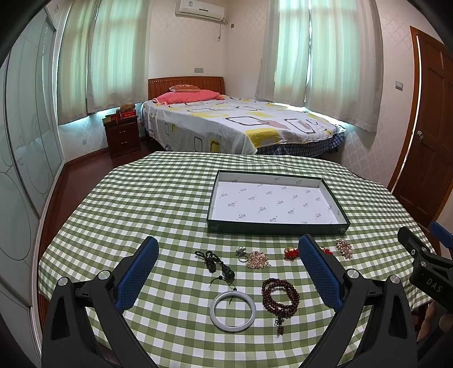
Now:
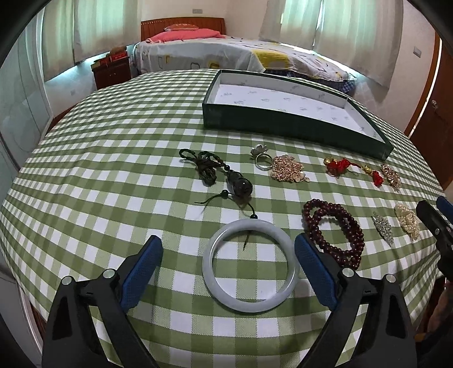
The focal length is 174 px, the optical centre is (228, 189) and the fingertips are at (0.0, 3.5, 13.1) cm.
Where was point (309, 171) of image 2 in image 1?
[272, 259]
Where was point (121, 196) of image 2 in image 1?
[163, 276]
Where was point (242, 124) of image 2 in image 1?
[232, 230]
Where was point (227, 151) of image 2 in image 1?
[222, 250]
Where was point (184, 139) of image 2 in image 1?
[196, 241]
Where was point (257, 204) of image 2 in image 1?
[237, 282]
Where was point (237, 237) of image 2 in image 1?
[226, 298]
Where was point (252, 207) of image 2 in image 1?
[234, 284]
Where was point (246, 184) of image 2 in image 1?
[231, 273]
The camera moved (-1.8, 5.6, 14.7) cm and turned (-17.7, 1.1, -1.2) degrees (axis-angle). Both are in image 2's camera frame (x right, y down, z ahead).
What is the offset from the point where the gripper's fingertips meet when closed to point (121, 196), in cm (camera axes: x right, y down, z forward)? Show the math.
In image 1: (163, 276)
Lens distortion: significant, but it mostly cancels in the depth
Without the rotation = (163, 276) rotated by (17.7, -1.1, 1.2) degrees = (164, 215)
Shift in x = 164 − 121 = 43 px
Pixels from centre = 164 − 228 = -64 px
Depth = (focal length × move right − pixels from centre × move ahead) ÷ shift = (174 × (-1.8) − (-64) × 14.7) ÷ 43 = (-313.2 − (-940.8)) ÷ 43 = 627.6 ÷ 43 = 14.6 cm
Right of the camera ≈ -10.5 cm
Down from the camera ≈ 0.7 cm
From the fingertips = (right, down, depth) − fingertips = (-10.5, 0.7, 14.6) − (0.0, 3.5, 13.1) = (-10.5, -2.8, 1.5) cm
Would the fingertips close on that exact spot? no
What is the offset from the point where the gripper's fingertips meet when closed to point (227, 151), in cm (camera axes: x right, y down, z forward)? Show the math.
In image 1: (222, 250)
Lens distortion: too large to triangulate
Depth ≈ 19.1 cm
Right of the camera = (x − centre x) × depth ÷ focal length = (227 − 228) × 19.1 ÷ 174 = -0.1 cm
Down from the camera = (y − centre y) × depth ÷ focal length = (151 − 189) × 19.1 ÷ 174 = -4.2 cm
From the fingertips = (right, down, depth) − fingertips = (-0.1, -4.2, 19.1) − (0.0, 3.5, 13.1) = (-0.1, -7.7, 6.0) cm
Would the fingertips close on that exact spot? no
